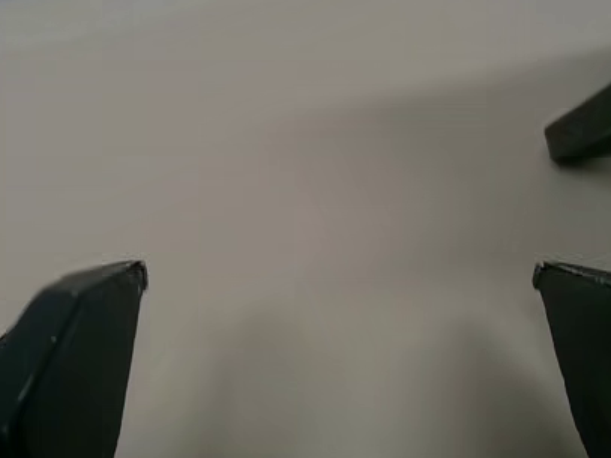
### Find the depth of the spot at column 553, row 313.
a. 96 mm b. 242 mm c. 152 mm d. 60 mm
a

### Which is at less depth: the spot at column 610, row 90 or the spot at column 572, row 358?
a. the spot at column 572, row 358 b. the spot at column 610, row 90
a

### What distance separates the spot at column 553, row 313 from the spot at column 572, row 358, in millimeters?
9 mm

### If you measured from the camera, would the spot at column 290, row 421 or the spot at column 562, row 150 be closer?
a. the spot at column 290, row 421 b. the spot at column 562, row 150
a

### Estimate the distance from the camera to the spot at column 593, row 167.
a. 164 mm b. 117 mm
a

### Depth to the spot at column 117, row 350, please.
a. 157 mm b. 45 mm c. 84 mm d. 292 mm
c

